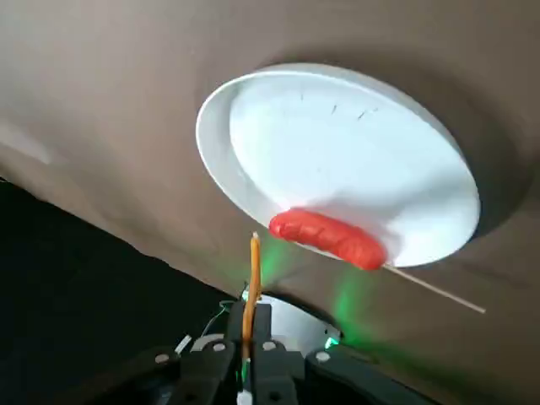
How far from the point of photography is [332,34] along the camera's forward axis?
14.6cm

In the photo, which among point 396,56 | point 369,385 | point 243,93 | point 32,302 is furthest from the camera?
point 32,302

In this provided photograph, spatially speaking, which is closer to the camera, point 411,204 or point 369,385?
point 369,385

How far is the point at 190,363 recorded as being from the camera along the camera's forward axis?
0.340ft

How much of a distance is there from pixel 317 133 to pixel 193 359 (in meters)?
0.140

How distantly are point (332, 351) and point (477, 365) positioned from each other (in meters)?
0.409

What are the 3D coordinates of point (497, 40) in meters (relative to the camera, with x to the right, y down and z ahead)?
(0.084, -0.061, 0.120)

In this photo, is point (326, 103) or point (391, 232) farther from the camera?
point (391, 232)

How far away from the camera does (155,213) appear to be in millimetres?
477

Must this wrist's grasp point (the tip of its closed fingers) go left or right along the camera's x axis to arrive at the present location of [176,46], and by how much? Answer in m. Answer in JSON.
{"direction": "left", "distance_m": 0.048}

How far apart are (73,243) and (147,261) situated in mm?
166

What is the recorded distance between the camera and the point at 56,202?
0.736 m

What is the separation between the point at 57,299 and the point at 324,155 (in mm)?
692

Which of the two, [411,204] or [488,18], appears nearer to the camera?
[488,18]

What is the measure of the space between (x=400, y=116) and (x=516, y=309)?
21.3cm

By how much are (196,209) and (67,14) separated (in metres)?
0.228

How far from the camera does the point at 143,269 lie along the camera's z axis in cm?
72.4

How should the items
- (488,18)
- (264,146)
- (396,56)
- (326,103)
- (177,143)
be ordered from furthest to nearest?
(177,143) > (264,146) > (326,103) > (396,56) > (488,18)

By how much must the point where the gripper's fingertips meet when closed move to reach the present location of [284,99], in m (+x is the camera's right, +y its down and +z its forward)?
(0.016, -0.114, 0.029)

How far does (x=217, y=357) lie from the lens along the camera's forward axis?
10.3cm

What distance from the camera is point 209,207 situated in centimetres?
37.4

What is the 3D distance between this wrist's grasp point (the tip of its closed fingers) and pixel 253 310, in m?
0.020

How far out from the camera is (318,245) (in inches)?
10.35

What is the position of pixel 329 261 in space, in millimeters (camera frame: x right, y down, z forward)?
(61, 60, 343)

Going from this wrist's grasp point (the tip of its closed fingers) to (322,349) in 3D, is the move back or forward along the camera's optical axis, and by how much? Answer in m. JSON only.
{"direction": "back", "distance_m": 0.049}

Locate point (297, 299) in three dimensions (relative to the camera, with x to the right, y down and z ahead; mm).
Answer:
(41, 152, 516)

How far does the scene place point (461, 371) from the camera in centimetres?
44.5
